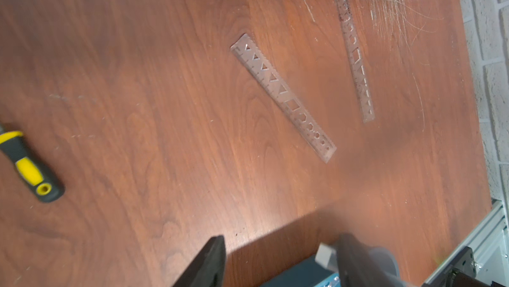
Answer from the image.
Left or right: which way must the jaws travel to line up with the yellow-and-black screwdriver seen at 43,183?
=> Left.
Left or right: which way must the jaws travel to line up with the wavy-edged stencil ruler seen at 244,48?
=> Left.
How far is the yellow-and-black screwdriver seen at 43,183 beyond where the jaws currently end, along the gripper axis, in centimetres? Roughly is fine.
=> 7 cm.
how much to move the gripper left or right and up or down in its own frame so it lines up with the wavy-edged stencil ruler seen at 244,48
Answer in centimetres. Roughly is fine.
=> 5 cm to the left, 4 cm up.
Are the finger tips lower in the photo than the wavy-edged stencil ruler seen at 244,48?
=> Yes.
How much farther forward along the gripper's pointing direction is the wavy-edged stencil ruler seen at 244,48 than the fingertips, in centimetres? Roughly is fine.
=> 22 cm.
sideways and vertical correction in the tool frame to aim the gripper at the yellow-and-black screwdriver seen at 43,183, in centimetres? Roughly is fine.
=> 20 cm to the left, 4 cm down.
